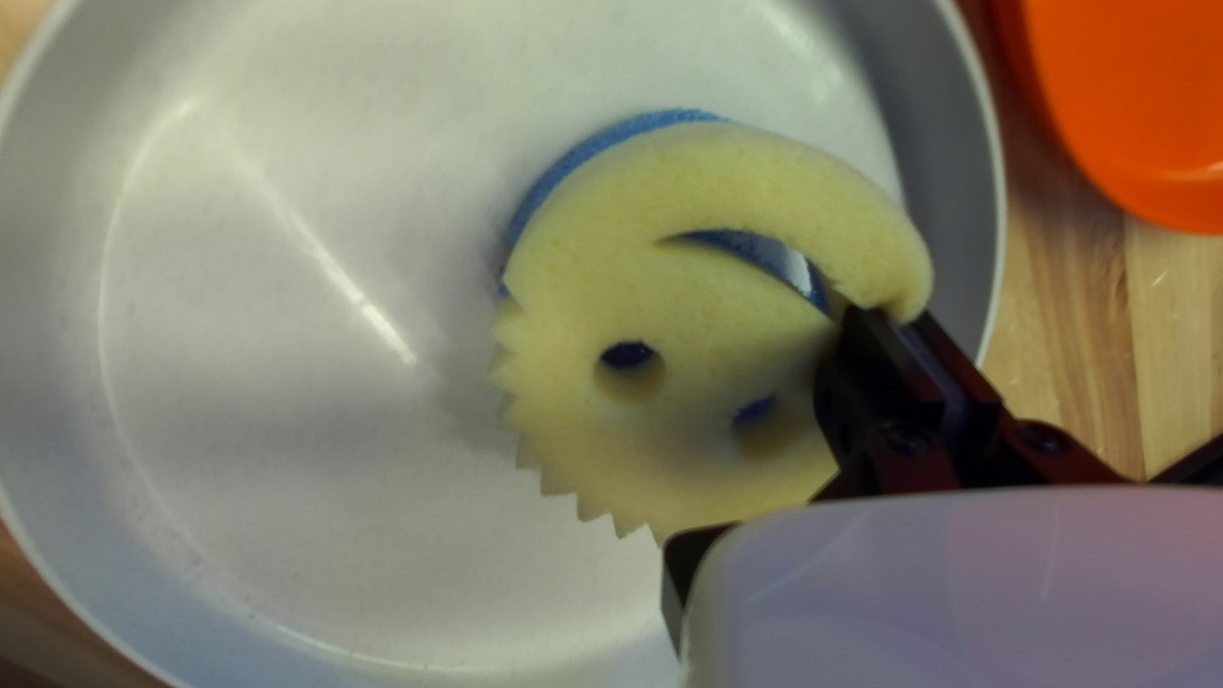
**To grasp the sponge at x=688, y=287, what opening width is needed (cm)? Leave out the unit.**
7.3

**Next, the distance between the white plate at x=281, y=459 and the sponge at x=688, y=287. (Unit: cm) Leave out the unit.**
11.6

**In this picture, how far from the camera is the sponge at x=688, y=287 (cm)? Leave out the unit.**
13.9

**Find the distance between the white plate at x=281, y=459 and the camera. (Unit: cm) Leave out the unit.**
17.7

